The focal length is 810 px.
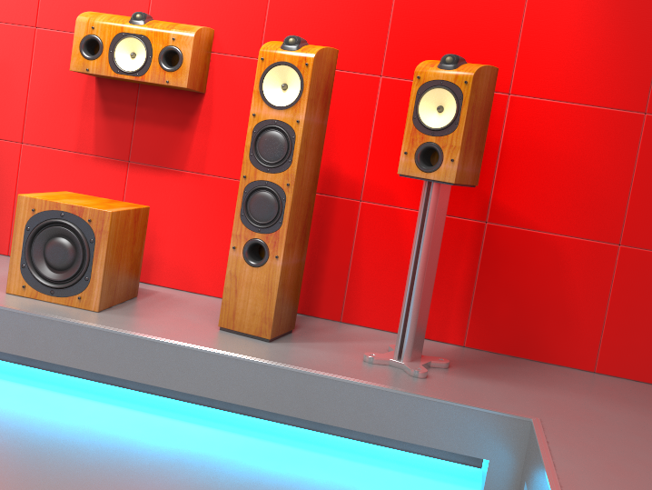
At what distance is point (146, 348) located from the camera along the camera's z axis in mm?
2595

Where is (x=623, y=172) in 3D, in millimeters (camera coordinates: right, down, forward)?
(1118, -274, 3052)

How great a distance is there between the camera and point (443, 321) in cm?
322

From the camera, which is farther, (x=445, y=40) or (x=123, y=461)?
(x=445, y=40)

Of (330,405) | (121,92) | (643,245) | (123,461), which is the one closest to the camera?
(123,461)

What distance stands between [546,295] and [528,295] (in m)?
0.07

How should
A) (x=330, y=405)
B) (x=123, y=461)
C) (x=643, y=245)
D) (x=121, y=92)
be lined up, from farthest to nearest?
(x=121, y=92) → (x=643, y=245) → (x=330, y=405) → (x=123, y=461)

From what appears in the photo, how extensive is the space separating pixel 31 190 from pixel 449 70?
6.31 feet

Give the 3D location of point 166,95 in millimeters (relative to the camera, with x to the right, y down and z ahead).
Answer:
(-664, -624, 3320)

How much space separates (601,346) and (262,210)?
142cm

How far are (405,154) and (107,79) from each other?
4.70 ft

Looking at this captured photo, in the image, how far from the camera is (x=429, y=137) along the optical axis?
8.60ft

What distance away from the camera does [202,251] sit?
336 centimetres

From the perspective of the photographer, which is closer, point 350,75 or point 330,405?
point 330,405

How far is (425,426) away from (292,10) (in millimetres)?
1716

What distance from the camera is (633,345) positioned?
3.11m

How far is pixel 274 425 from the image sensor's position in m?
2.71

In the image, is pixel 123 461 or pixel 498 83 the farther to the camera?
pixel 498 83

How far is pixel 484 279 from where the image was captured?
318 cm

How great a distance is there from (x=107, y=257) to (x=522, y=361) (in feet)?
5.27

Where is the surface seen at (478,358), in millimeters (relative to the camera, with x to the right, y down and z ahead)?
(571, 426, 3061)

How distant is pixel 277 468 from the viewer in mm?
2373

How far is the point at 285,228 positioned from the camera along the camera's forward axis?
2732 mm
